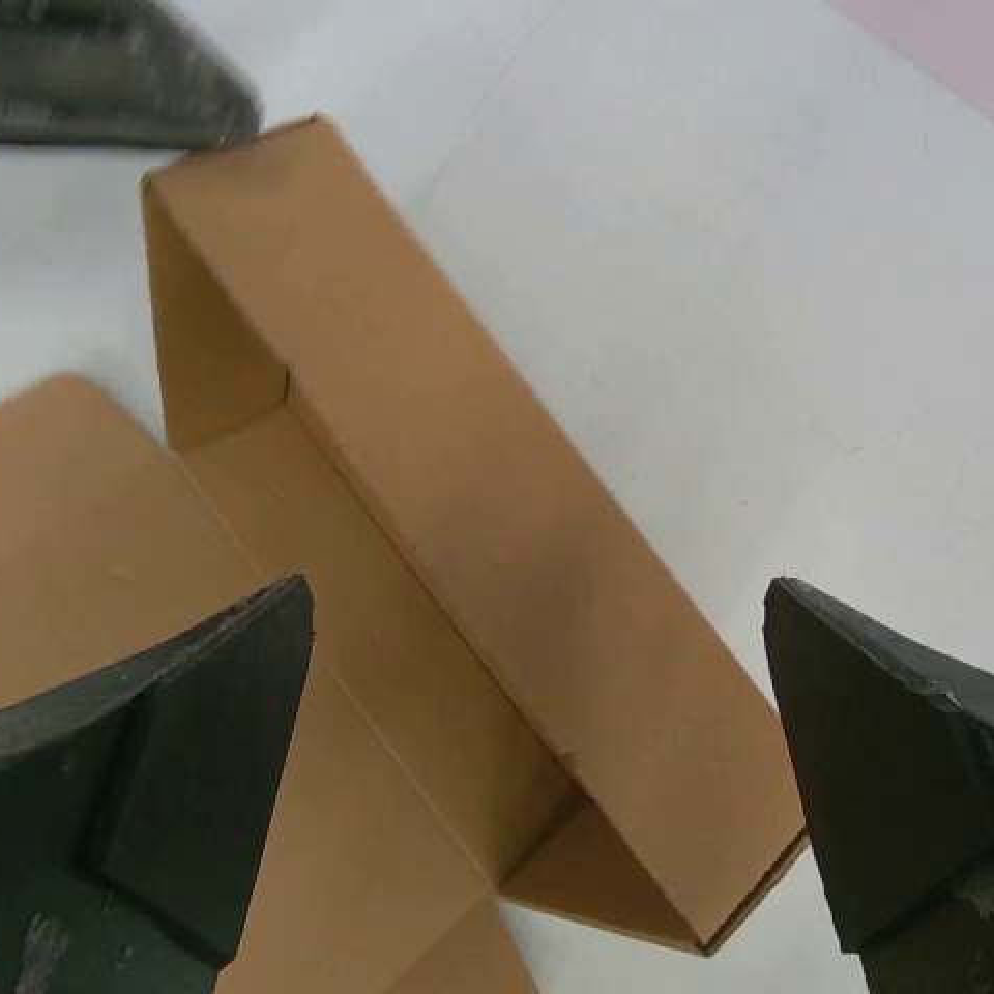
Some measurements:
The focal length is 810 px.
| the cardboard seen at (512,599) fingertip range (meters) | 0.072 |
